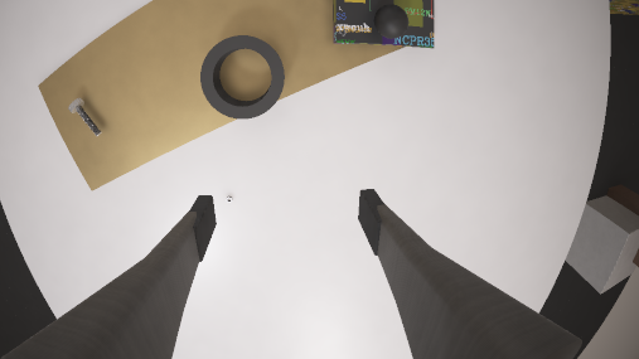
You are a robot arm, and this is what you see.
The side-to-side move that centers the gripper on the ball is 133mm right.
The lateral move that lines the hand up with the roll of tape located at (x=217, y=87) is 88mm left.
The TCP must translate sideways to align with the bolt, by 319mm left.
